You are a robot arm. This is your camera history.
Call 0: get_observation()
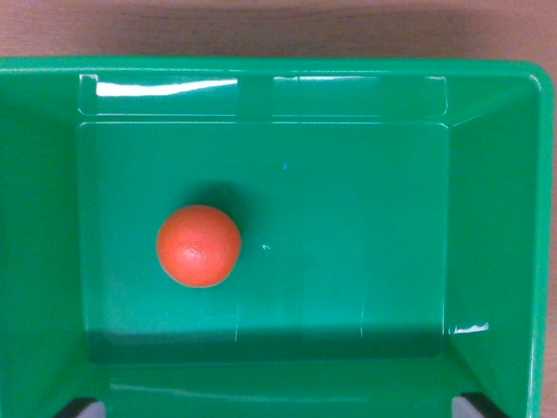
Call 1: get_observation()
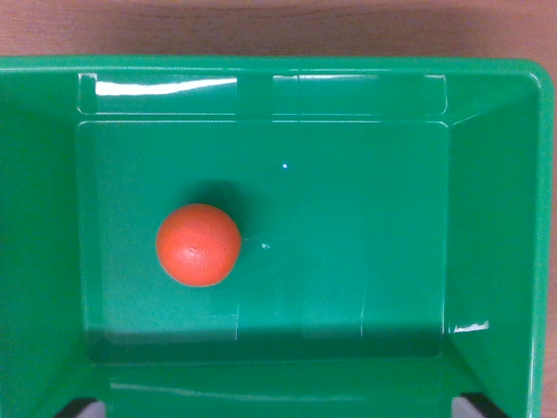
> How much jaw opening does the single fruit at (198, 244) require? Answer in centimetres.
7.0
